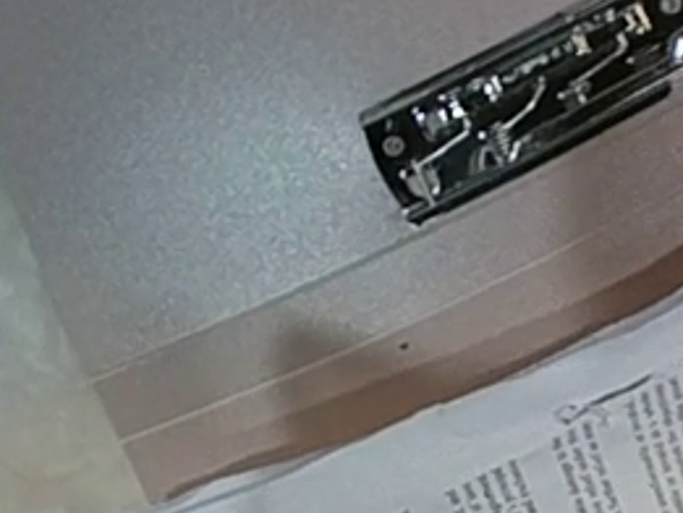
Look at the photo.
the clip at (x=542, y=111) camera depth: 0.235 metres.
the spot at pixel (x=597, y=27) observed depth: 0.231 metres.
camera depth of the spot at pixel (x=673, y=325): 0.219 metres.
the spot at pixel (x=268, y=229) distance to camera: 0.247 metres.
distance from camera to the spot at pixel (x=482, y=372): 0.245 metres.
the spot at pixel (x=273, y=14) distance to camera: 0.241 metres.
